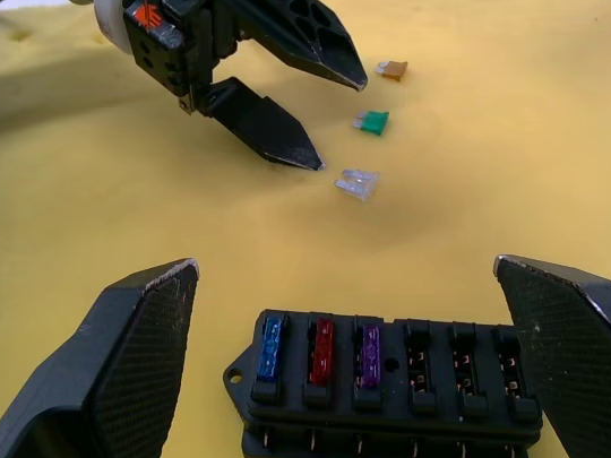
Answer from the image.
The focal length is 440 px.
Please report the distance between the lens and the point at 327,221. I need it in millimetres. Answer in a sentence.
The range from the camera to the point at 327,221 is 196 mm.

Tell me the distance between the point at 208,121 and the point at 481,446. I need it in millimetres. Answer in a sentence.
distance from the point at 208,121 to the point at 481,446 is roughly 196 mm

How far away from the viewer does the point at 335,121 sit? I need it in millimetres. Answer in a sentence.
From the viewpoint of this photo, the point at 335,121 is 245 mm away.

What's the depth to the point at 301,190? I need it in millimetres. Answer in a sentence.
The distance between the camera and the point at 301,190 comes out to 210 mm.

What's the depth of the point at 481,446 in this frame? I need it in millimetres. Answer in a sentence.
The point at 481,446 has a depth from the camera of 130 mm.

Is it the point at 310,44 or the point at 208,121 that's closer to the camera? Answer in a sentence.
From the camera's viewpoint, the closer of the point at 310,44 and the point at 208,121 is the point at 310,44.

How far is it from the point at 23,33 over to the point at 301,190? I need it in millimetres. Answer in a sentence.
The real-world distance between the point at 23,33 and the point at 301,190 is approximately 246 mm.

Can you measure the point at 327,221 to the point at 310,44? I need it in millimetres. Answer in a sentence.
Between the point at 327,221 and the point at 310,44, the distance is 74 mm.

